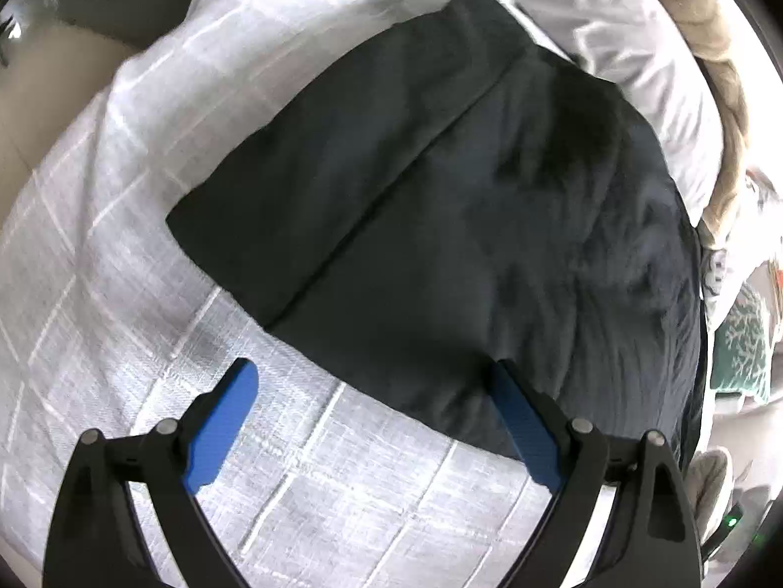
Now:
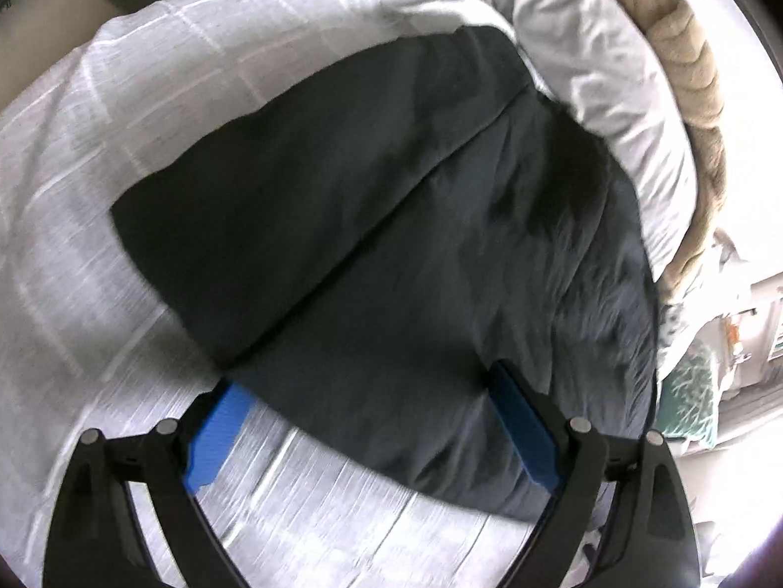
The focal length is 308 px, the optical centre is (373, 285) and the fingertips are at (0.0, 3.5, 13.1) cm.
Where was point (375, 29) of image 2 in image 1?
[369, 20]
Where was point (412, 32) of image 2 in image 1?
[406, 15]
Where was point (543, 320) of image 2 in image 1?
[564, 269]
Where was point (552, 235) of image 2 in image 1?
[564, 187]
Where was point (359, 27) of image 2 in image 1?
[353, 23]
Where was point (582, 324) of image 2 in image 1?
[608, 271]
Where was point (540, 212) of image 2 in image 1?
[550, 167]
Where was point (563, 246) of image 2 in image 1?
[577, 196]
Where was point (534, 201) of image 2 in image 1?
[543, 158]
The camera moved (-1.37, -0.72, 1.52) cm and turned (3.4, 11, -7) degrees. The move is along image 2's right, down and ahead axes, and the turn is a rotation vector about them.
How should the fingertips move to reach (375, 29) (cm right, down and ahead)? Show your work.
In image 1: (369, 20)
Lens distortion: too large to triangulate
Estimated depth ≈ 15.4 cm
Right of the camera ≈ 0.2 cm
Down from the camera ≈ -17.2 cm
From the fingertips = (right, down, depth) − fingertips = (0.2, -17.2, 15.4) − (0.0, 3.5, 13.1) = (0.2, -20.7, 2.3) cm
Would closing now pinch that exact spot? no
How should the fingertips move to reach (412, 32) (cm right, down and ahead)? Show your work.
In image 1: (406, 15)
Lens distortion: too large to triangulate
Estimated depth ≈ 17.6 cm
Right of the camera ≈ 3.1 cm
Down from the camera ≈ -19.4 cm
From the fingertips = (right, down, depth) − fingertips = (3.1, -19.4, 17.6) − (0.0, 3.5, 13.1) = (3.1, -22.9, 4.5) cm
Would closing now pinch that exact spot? no
